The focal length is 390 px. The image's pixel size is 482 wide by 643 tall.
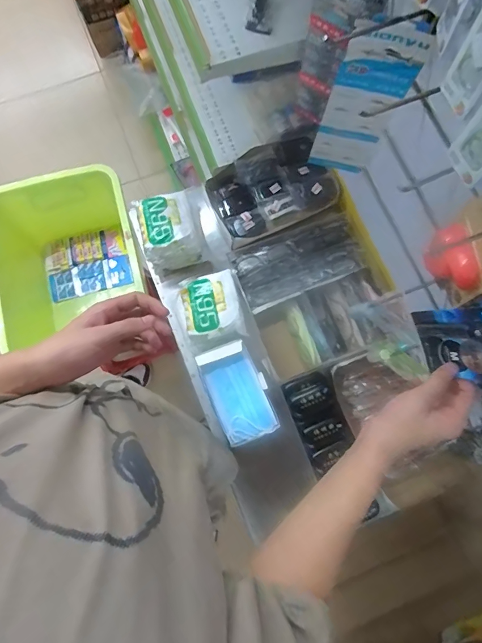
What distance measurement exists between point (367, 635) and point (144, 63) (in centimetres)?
216.3

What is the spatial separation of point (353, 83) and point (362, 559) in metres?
1.484

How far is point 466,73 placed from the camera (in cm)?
46.8

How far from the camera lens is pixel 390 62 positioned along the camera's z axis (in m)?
0.486

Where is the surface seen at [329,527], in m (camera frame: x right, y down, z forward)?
(0.096, 0.224, 0.422)

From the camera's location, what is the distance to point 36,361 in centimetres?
41.4

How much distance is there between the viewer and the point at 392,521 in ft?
4.625

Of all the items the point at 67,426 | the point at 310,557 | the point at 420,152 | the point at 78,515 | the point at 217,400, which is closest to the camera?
the point at 78,515

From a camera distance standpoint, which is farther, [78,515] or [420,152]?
[420,152]

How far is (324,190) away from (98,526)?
2.435ft

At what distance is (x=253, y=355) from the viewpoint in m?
0.807

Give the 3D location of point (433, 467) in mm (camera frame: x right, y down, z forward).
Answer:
(368, 279, 742)

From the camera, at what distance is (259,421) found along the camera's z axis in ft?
2.380

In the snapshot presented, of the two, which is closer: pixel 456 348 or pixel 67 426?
pixel 67 426

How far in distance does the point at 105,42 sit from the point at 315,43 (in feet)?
4.788

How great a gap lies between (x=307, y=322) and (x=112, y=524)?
579mm

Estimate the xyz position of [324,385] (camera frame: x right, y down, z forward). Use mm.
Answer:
(156, 121, 727)

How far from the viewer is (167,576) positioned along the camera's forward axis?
28.1 centimetres

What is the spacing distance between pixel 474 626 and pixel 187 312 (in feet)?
4.633

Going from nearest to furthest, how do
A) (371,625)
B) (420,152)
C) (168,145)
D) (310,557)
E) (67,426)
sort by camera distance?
(67,426) → (310,557) → (420,152) → (371,625) → (168,145)

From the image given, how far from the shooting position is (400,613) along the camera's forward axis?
1.302m

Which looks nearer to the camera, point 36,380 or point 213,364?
point 36,380

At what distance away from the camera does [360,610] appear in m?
1.322
